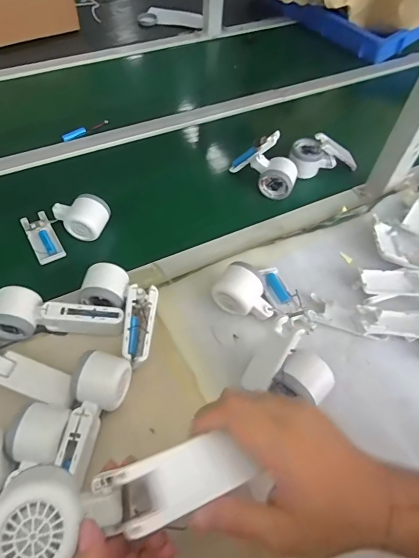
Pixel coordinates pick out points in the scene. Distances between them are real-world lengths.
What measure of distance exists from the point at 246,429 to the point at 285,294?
30.6cm

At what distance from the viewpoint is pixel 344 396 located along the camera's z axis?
493 millimetres

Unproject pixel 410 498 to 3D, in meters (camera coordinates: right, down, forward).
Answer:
(0.135, 0.147, 0.281)

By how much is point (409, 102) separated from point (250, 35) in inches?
26.01

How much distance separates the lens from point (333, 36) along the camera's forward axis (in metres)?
0.995

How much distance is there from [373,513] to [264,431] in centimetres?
8.9

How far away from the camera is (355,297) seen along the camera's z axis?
1.852 feet

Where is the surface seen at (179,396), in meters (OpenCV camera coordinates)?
(-0.037, 0.141, 0.478)

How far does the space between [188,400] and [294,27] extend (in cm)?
105.4

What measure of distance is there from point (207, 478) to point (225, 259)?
35.5 centimetres

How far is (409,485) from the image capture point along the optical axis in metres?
0.290

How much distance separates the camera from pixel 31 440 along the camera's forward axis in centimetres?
39.5

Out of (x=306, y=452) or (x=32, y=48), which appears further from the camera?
(x=32, y=48)

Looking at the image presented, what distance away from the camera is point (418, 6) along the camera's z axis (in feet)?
2.899

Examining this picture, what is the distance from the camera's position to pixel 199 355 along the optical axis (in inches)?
20.03

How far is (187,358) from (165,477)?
249mm

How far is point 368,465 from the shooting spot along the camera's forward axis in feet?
0.946

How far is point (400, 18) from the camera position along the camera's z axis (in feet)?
3.046

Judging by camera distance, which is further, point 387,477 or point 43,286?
point 43,286

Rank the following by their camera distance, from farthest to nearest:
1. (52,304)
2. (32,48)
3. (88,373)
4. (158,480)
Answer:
(32,48)
(52,304)
(88,373)
(158,480)

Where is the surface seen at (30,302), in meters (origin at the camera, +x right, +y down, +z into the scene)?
(-0.233, 0.030, 0.489)

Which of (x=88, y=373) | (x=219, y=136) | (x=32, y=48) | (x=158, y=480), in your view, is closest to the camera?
(x=158, y=480)

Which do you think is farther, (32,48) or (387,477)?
(32,48)
